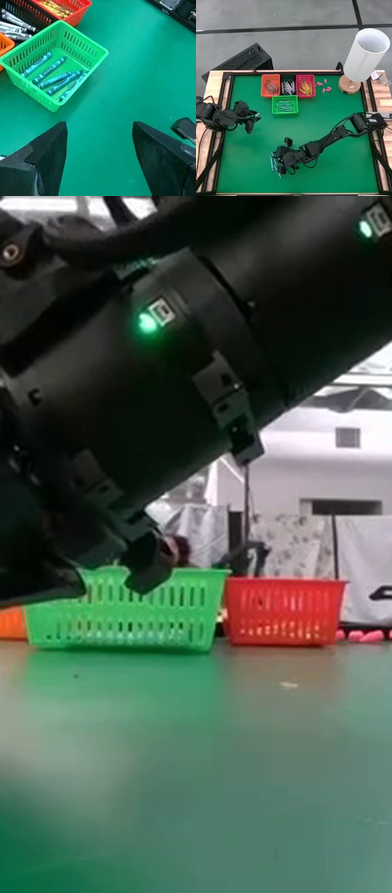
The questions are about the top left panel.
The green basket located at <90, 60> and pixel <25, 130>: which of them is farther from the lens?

green basket located at <90, 60>

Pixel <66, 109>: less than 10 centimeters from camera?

nope

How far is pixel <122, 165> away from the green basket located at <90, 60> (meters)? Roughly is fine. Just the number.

0.20

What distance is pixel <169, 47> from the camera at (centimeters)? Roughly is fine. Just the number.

52

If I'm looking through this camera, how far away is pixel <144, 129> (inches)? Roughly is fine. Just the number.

4

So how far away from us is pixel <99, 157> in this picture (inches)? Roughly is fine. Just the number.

11

